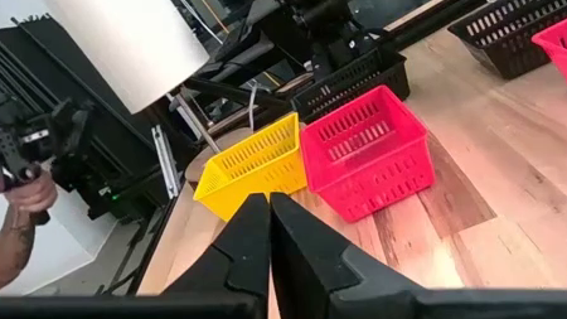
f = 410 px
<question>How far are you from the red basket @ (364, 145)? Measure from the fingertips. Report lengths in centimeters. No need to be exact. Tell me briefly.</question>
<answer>I estimate 41 centimetres.</answer>
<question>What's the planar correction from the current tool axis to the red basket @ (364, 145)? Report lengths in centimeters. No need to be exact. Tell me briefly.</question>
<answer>The gripper should go 15 centimetres right and 12 centimetres down.</answer>
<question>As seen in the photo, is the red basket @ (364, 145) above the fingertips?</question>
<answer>Yes.</answer>
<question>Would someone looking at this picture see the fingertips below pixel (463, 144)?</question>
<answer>Yes.</answer>
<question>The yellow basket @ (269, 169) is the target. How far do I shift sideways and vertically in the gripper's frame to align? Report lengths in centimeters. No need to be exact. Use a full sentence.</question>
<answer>It's 3 centimetres right and 15 centimetres down in the gripper's frame.</answer>
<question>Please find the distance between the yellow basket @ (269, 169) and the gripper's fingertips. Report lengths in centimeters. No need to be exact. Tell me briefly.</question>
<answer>Distance is 38 centimetres.</answer>
